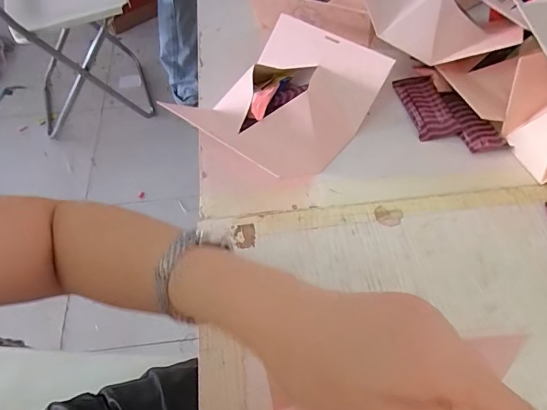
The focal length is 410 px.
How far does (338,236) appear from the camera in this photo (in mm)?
388

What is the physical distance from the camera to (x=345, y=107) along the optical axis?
44.7 cm

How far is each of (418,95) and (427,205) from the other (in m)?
0.152

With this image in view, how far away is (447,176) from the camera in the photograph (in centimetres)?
42.4

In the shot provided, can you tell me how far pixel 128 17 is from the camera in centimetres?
175.2

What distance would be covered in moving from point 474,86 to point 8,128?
1.609 meters

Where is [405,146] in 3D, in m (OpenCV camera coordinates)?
(0.144, -0.065, 0.451)

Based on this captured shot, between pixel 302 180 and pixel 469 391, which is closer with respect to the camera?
pixel 469 391

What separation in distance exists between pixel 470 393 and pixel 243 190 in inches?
11.38

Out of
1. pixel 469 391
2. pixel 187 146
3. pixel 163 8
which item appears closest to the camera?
pixel 469 391

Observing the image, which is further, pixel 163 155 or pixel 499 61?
pixel 163 155

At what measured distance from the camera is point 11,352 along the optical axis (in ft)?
2.010

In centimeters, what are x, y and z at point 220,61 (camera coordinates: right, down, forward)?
(-8.3, -22.5, 64.6)

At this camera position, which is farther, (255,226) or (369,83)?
(369,83)

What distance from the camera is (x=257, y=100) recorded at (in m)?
0.427

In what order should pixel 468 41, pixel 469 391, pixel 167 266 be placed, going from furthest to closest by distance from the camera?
pixel 468 41
pixel 167 266
pixel 469 391

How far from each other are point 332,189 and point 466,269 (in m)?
0.143

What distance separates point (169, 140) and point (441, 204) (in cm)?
117.6

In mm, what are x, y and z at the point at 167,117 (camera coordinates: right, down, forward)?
(-379, -312, 1471)

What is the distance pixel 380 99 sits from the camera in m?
0.483

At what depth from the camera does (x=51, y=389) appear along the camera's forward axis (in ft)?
1.959

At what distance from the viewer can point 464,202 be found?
0.407 meters

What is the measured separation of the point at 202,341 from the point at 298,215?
5.78 inches
